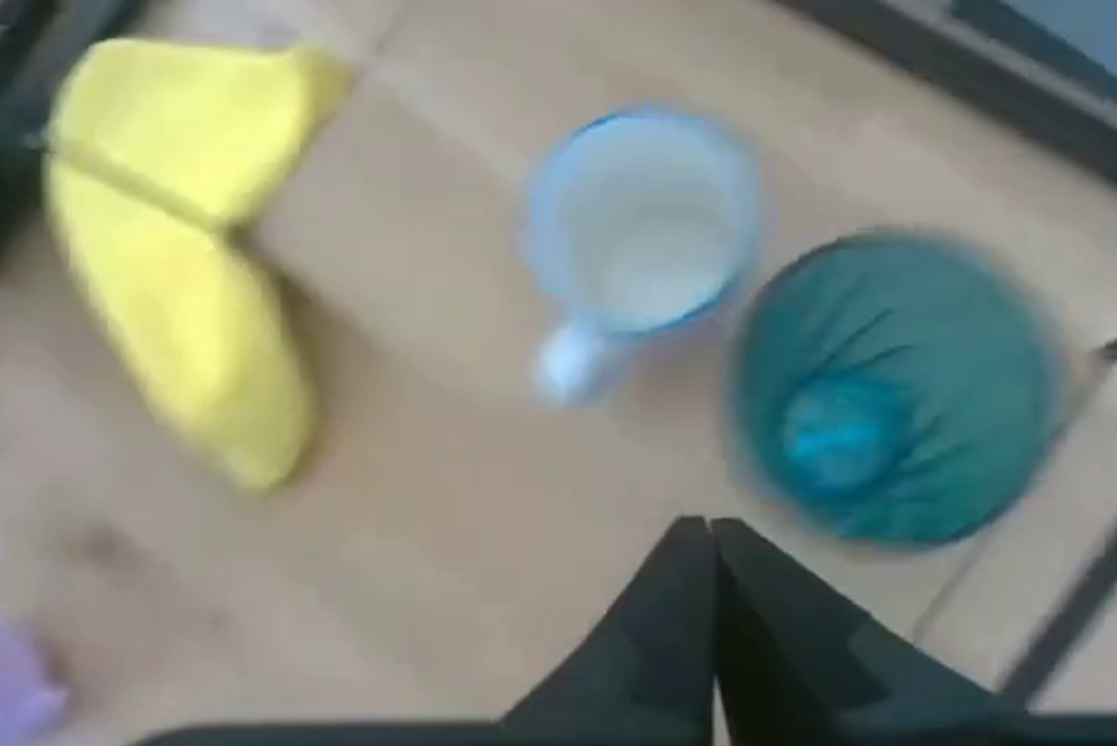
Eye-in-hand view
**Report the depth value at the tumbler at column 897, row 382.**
About 0.377 meters.

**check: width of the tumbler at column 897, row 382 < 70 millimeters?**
No.

